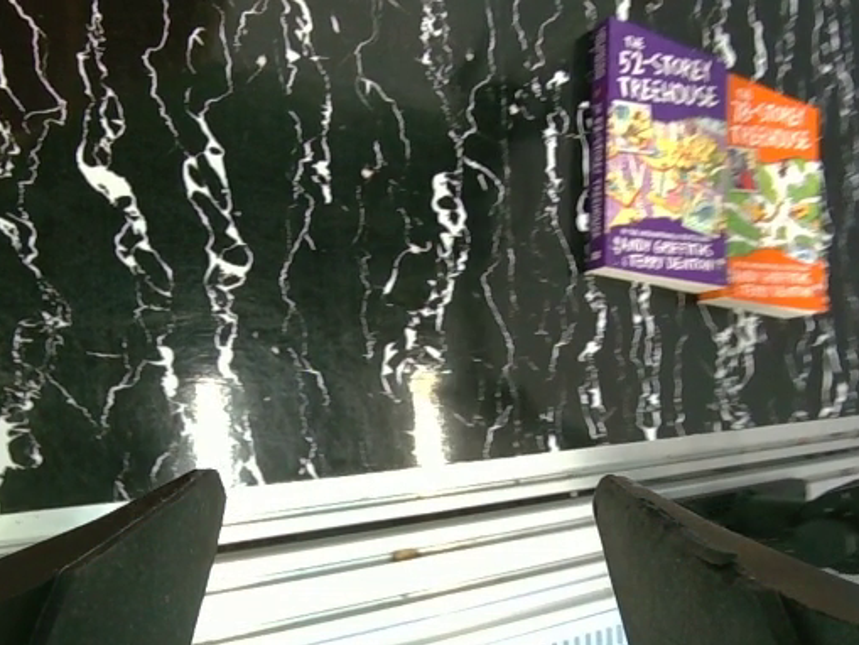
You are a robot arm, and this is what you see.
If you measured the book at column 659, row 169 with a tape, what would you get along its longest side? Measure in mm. 203mm, roughly.
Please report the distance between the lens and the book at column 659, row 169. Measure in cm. Roughly 52.5cm.
